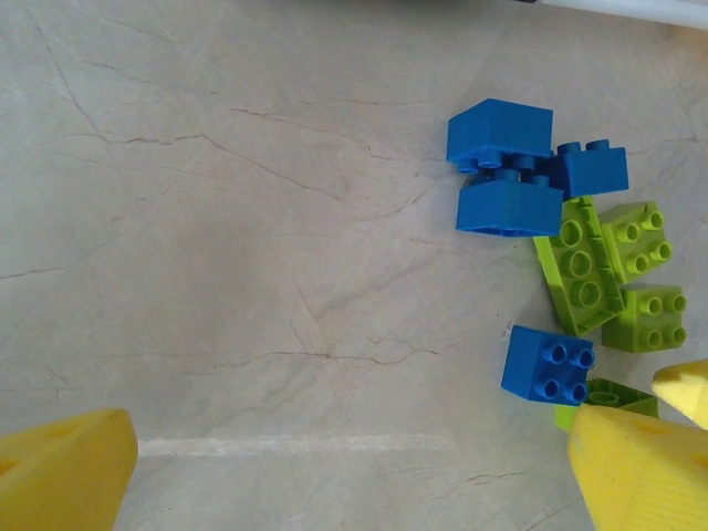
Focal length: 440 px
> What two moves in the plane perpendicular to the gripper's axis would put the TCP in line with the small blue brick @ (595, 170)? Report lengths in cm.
right 10.5 / up 2.9
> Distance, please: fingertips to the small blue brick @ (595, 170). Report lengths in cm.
15.8
